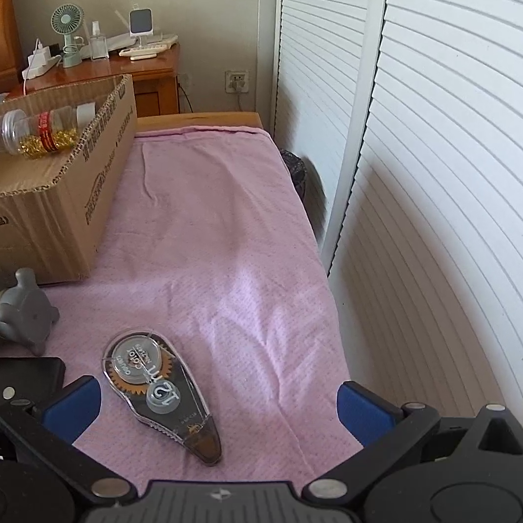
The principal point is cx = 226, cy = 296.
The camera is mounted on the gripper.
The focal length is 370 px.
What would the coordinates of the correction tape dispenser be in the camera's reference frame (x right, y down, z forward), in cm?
(-2.9, 4.8, 18.0)
